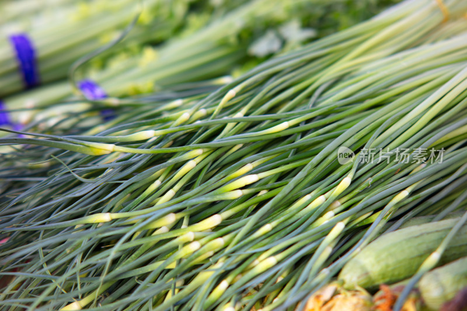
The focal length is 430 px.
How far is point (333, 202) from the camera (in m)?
0.381
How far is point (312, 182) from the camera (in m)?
0.391
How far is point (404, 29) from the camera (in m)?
0.494
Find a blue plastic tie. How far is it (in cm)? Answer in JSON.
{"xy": [25, 59], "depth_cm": 63.0}
